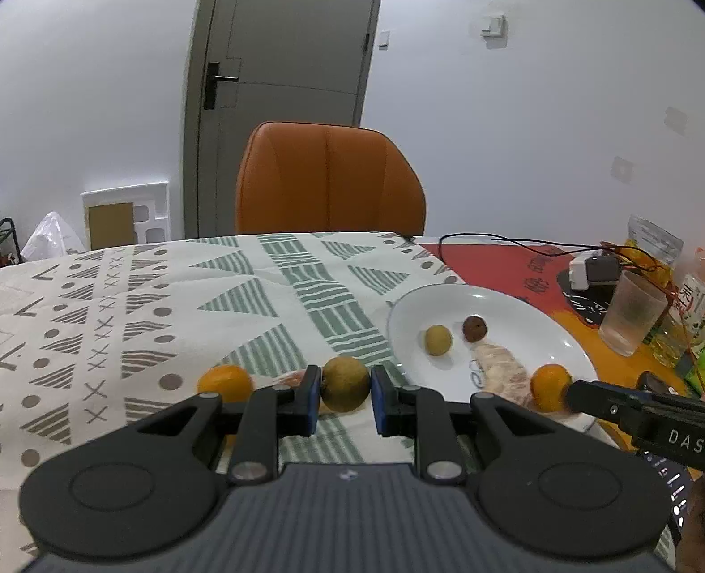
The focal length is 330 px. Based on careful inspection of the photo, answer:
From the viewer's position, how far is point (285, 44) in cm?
123.9

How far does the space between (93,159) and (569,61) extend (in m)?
1.84

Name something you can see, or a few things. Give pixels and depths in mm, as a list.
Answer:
- white plate (498, 303): 334 mm
- orange chair (328, 178): 748 mm
- round yellow-green fruit (346, 380): 134 mm

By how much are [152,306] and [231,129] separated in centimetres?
136.7

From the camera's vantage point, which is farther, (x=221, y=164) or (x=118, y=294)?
(x=221, y=164)

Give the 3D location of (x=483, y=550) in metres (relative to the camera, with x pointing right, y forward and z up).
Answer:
(0.021, 0.036, -0.041)

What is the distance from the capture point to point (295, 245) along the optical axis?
45.1cm

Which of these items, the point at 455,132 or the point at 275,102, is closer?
the point at 455,132

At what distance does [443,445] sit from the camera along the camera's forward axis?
0.226 ft

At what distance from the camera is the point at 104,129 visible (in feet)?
3.51

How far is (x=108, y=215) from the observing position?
1.22 meters

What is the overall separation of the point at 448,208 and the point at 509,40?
2.125 ft

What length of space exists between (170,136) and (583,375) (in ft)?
5.37

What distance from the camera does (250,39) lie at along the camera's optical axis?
45.70 inches

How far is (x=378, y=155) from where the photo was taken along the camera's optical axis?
0.78 m

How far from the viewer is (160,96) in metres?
1.13

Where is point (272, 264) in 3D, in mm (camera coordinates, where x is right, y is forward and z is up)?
(-95, 386, 26)
